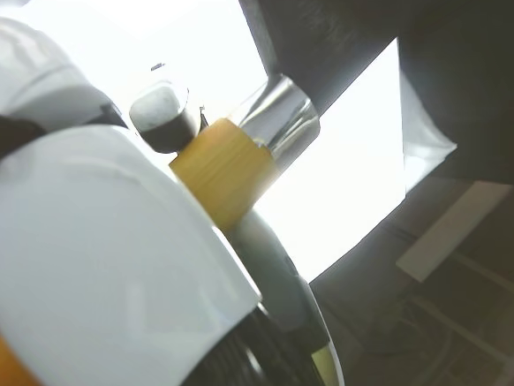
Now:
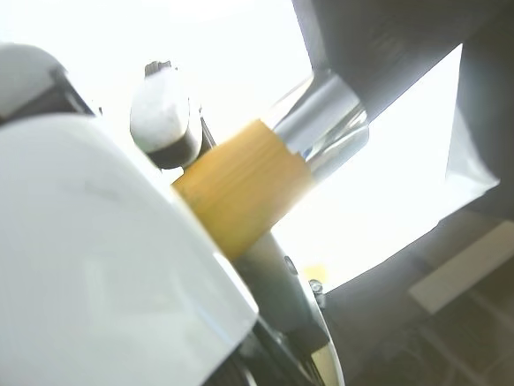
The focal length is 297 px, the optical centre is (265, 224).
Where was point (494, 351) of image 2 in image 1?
[484, 307]
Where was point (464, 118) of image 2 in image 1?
[413, 89]
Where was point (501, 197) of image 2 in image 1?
[461, 160]
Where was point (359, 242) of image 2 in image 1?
[330, 227]
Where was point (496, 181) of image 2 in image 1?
[454, 146]
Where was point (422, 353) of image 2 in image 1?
[418, 321]
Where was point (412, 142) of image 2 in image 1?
[363, 120]
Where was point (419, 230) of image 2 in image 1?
[388, 206]
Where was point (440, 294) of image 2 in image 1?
[426, 261]
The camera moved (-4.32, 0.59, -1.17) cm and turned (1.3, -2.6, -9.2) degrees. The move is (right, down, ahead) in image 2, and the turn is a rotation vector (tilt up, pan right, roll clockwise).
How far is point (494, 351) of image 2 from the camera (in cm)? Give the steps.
In image 1: (484, 307)
Lens distortion: too large to triangulate
Estimated depth ≈ 188.0 cm
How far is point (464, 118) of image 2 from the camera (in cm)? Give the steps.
In image 1: (413, 89)
Lens distortion: too large to triangulate
Estimated depth ≈ 54.2 cm
